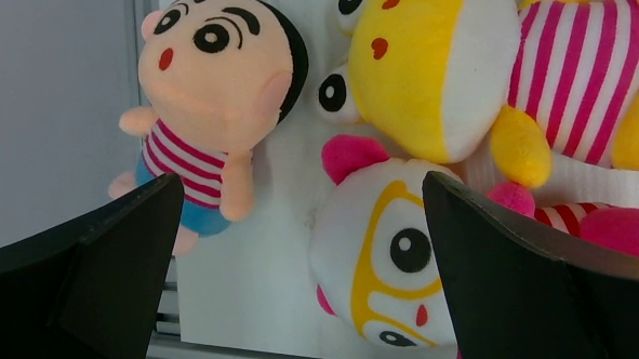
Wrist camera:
[request] Which appears later when sweeping across the photo from left to right, the peach doll @ <217, 102> or the pink white-faced toy @ <401, 248>?
[reply] the pink white-faced toy
[request] Taking horizontal pixel position as a number rising toward the right, does the peach doll @ <217, 102> score higher than the pink white-faced toy @ <401, 248>?
[reply] no
[request] Reading the image from its top edge downward, does the pink white-faced toy @ <401, 248> come before the yellow animal @ <455, 64>?
[reply] no
